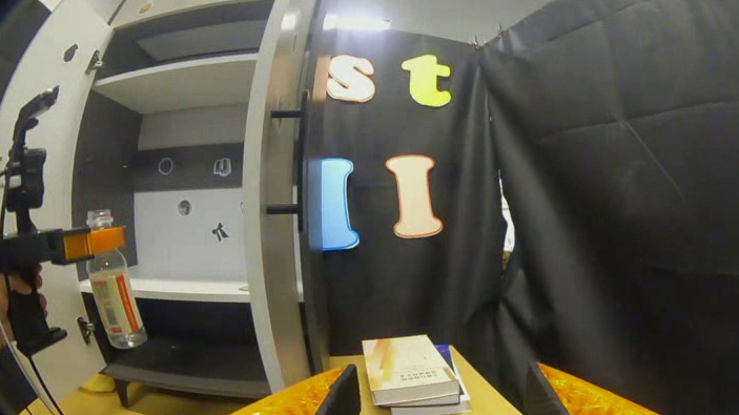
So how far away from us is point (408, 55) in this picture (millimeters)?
It's 1265mm away.

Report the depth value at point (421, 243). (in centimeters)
Roughly 113.1cm.

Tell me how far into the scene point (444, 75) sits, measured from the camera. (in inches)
I'd estimate 50.2in.

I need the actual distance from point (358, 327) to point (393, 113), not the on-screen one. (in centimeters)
Looks like 85.5cm.

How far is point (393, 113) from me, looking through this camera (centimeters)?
Depth: 119.0cm.

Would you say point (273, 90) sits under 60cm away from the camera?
yes

